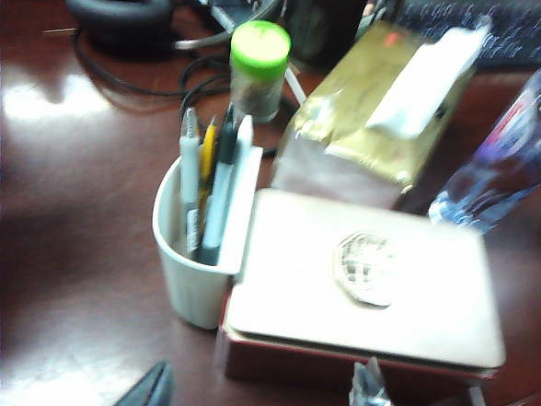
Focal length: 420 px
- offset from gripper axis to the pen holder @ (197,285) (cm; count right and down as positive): [-5.1, 7.8]
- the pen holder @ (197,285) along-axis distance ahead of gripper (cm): 11.6
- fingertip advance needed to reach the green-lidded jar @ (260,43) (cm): 32.2
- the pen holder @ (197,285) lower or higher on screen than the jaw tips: higher
